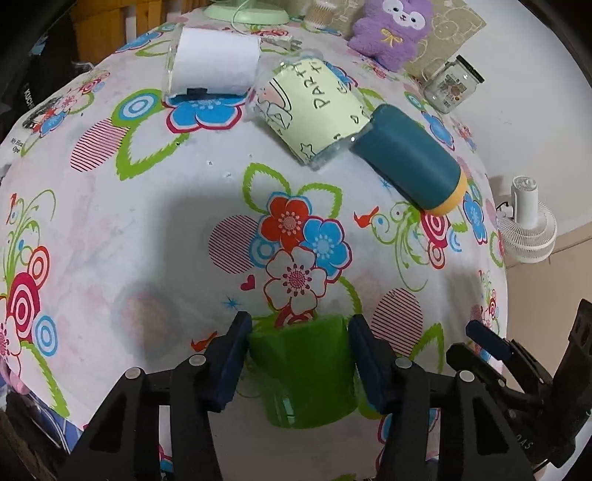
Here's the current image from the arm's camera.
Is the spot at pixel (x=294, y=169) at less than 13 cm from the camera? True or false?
false
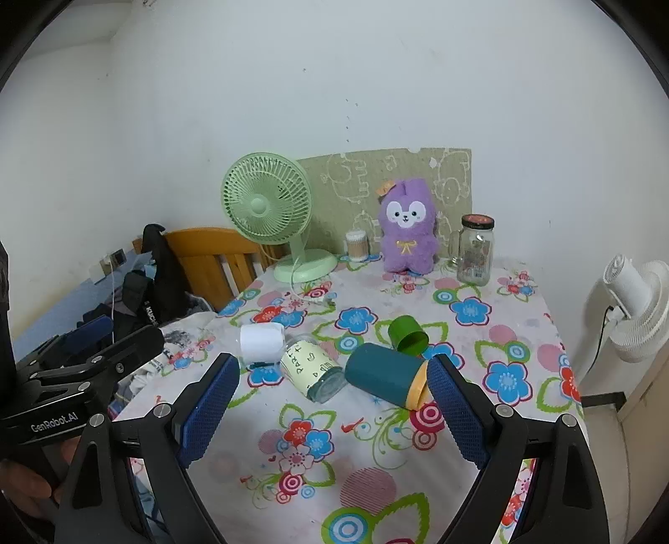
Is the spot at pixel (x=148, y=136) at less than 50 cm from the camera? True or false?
false
